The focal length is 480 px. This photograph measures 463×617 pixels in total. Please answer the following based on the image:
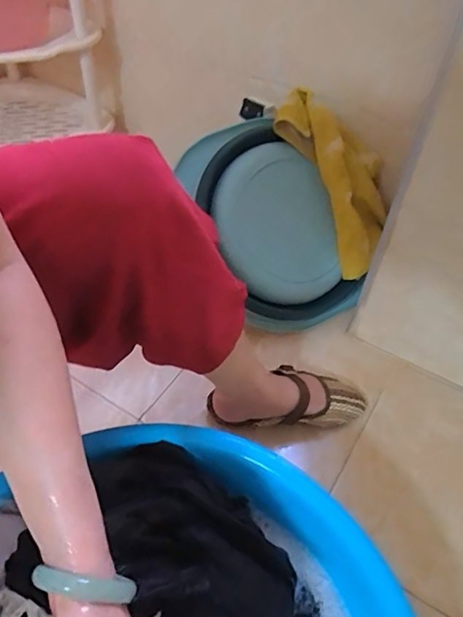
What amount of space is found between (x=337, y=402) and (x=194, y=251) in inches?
16.96

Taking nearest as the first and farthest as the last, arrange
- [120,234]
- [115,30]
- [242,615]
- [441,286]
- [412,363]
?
[120,234], [242,615], [441,286], [412,363], [115,30]

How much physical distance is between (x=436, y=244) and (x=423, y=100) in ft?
0.653

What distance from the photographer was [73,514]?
0.314 m

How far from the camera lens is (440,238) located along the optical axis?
2.261 ft

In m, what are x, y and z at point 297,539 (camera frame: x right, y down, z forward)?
(0.073, 0.257, 0.531)

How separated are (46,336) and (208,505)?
256 millimetres

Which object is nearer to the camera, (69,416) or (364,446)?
(69,416)

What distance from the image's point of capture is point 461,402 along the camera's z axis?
79.8 cm

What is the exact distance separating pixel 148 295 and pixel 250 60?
28.08 inches

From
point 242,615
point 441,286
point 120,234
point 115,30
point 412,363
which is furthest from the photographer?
point 115,30

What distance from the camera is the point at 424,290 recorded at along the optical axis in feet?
2.417

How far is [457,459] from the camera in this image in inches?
28.75

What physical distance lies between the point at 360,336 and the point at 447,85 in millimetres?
436

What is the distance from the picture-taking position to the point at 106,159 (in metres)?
0.371

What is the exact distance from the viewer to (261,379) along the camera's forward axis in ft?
2.147

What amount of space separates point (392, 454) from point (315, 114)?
1.860ft

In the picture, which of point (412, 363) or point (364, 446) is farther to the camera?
point (412, 363)

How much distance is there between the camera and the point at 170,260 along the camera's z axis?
1.342 feet

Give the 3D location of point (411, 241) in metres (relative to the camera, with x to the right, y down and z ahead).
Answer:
(0.269, -0.101, 0.715)

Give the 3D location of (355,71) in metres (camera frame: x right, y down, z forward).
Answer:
(0.200, -0.385, 0.773)

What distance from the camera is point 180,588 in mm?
416
